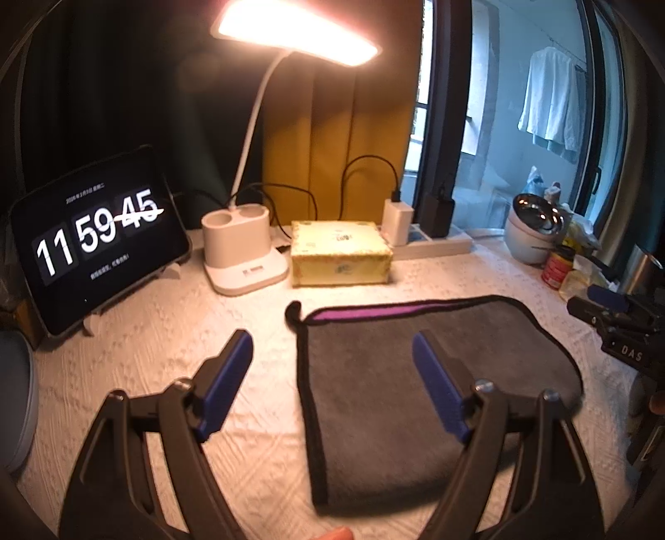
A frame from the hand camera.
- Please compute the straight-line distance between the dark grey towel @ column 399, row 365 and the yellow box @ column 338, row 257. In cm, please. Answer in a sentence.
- In the real scene, the dark grey towel and the yellow box are separated by 13.8 cm, point to point.
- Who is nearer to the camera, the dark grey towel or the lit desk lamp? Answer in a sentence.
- Of the dark grey towel and the lit desk lamp, the camera is closer to the dark grey towel.
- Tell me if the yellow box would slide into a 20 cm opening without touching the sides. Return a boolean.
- True
